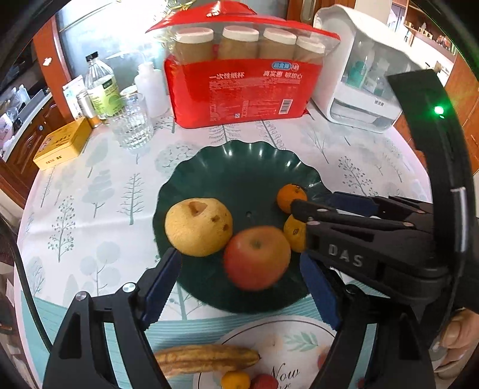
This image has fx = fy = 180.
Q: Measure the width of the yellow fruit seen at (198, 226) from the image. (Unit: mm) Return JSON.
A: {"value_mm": 70}
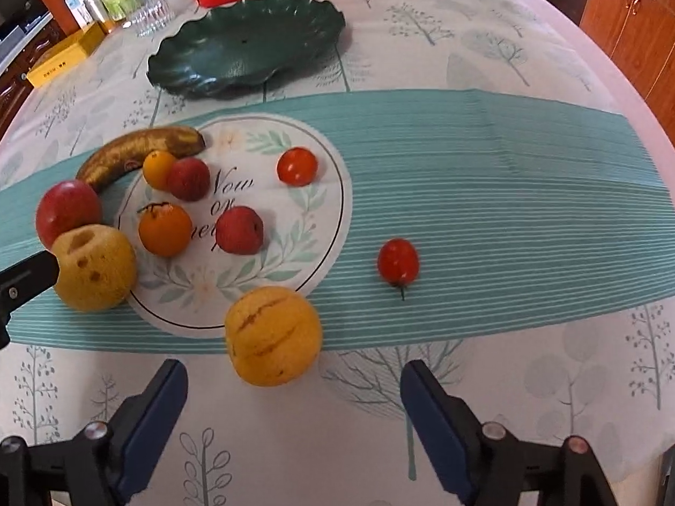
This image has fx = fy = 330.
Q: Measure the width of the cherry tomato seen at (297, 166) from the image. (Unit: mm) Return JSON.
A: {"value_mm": 29}
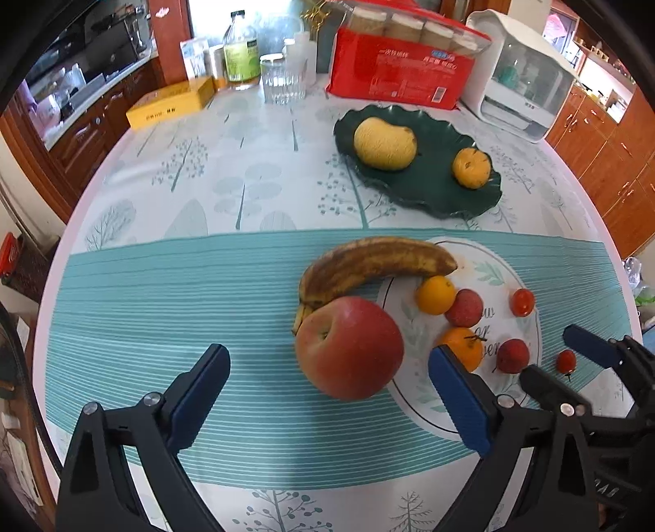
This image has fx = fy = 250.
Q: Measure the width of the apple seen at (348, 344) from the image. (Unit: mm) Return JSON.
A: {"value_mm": 61}
